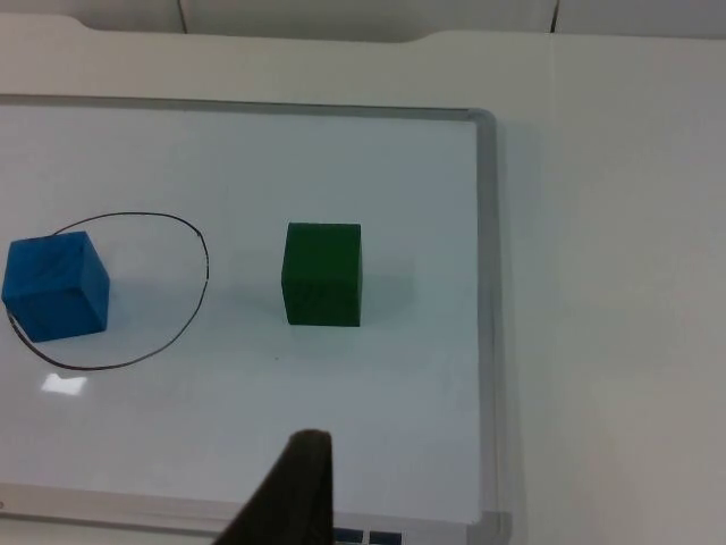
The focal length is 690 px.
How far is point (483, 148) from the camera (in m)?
0.580
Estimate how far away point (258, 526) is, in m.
0.087
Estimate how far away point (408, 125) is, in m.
0.602
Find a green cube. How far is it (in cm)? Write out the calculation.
Position in the image: (322, 275)
Endpoints: (321, 224), (321, 325)
Apparent size = 325 - 224 = 101 px
Actual size ≈ 6.8 cm
Depth = focal length × actual size / apparent size = 690 × 6.8 / 101 = 46.5 cm
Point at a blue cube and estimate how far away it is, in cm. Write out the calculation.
Position in the image: (56, 286)
Endpoints: (47, 236), (63, 337)
Apparent size = √((63 - 47)² + (337 - 236)²) = 102 px
Actual size ≈ 6.7 cm
Depth = focal length × actual size / apparent size = 690 × 6.7 / 102 = 45.3 cm
